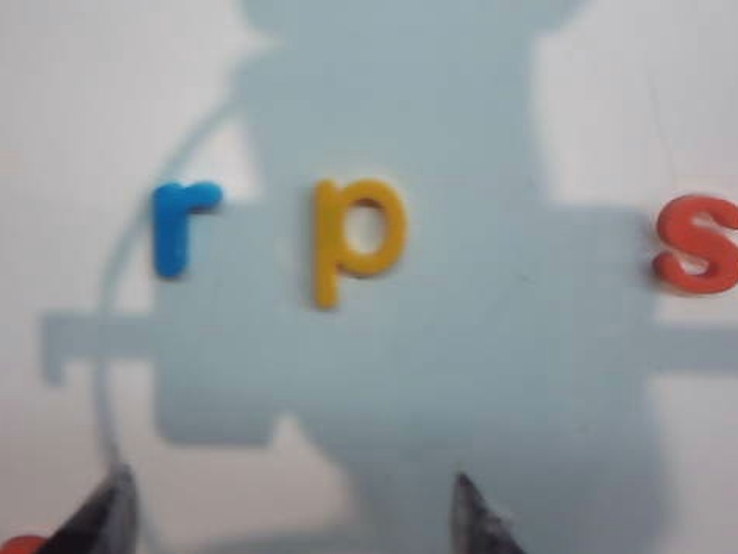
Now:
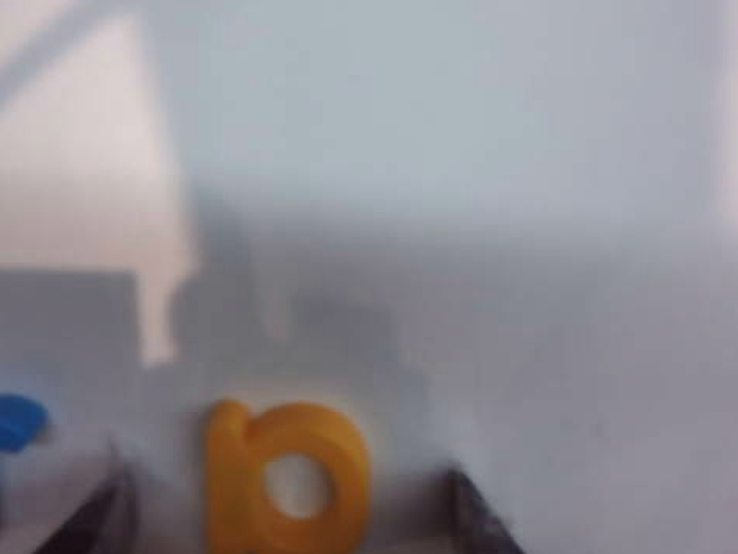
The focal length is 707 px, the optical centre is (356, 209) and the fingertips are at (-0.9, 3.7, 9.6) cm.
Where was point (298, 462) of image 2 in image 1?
[366, 213]
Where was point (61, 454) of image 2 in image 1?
[227, 220]
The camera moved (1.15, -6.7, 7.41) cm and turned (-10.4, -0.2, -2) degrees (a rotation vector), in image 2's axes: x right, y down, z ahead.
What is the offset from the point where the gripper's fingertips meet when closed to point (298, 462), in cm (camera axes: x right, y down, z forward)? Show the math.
Match in image 1: (366, 213)
Lens distortion: small
Without the rotation = (366, 213) rotated by (10.4, 0.2, 2) degrees = (371, 84)
Shift in y = 84 - 462 = -378 px
Pixels from centre = 84 - 209 = -125 px
Depth = (focal length × move down - pixels from centre × move ahead) / shift = (707 × (-6.7) - (-125) × 7.41) / (-378) = (-4736.9 - (-926.25)) / (-378) = -3810.65 / (-378) = 10.1 cm
Right of the camera = (x - centre x) × depth / focal length = (298 - 356) × 10.1 / 707 = -0.8 cm
Down from the camera = (y - centre y) × depth / focal length = (462 - 209) × 10.1 / 707 = 3.6 cm
From the fingertips = (right, down, depth) - fingertips = (-0.8, 3.6, 10.1) - (-0.9, 3.7, 9.6) = (0.1, -0.1, 0.5) cm
Would the fingertips close on that exact spot? maybe
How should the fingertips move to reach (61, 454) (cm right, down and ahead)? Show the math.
Match in image 1: (227, 220)
Lens distortion: small
Without the rotation = (227, 220) rotated by (10.4, 0.2, 2) degrees = (230, 86)
Shift in y = 86 - 454 = -368 px
Pixels from centre = 86 - 209 = -123 px
Depth = (focal length × move down - pixels from centre × move ahead) / shift = (707 × (-6.7) - (-123) × 7.41) / (-368) = (-4736.9 - (-911.43)) / (-368) = -3825.47 / (-368) = 10.4 cm
Right of the camera = (x - centre x) × depth / focal length = (61 - 356) × 10.4 / 707 = -4.3 cm
Down from the camera = (y - centre y) × depth / focal length = (454 - 209) × 10.4 / 707 = 3.6 cm
From the fingertips = (right, down, depth) - fingertips = (-4.3, 3.6, 10.4) - (-0.9, 3.7, 9.6) = (-3.4, -0.1, 0.8) cm
Would the fingertips close on that exact spot? maybe
